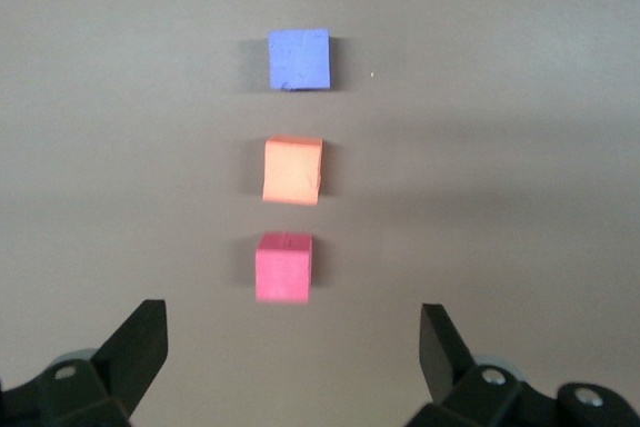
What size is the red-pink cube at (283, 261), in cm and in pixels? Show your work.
Real span ≈ 8.2 cm
Endpoints: (283, 232), (283, 301)
Apparent span = 301 − 232 = 69 px
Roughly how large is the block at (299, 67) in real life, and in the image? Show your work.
Real span ≈ 5.9 cm
Endpoints: (299, 30), (299, 89)
Apparent span = 89 − 30 = 59 px
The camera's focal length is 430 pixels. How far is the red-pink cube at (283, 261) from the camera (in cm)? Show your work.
Depth = focal length × real span / apparent span = 430 × 8.2 / 69 = 51.1 cm
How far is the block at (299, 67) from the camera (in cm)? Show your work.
Depth = focal length × real span / apparent span = 430 × 5.9 / 59 = 43.0 cm
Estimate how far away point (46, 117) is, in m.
0.520
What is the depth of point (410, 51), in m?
0.494
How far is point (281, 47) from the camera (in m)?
0.437
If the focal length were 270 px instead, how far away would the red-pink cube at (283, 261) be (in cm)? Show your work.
Depth = focal length × real span / apparent span = 270 × 8.2 / 69 = 32.1 cm
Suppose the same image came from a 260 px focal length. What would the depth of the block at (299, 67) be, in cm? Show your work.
Depth = focal length × real span / apparent span = 260 × 5.9 / 59 = 26.0 cm
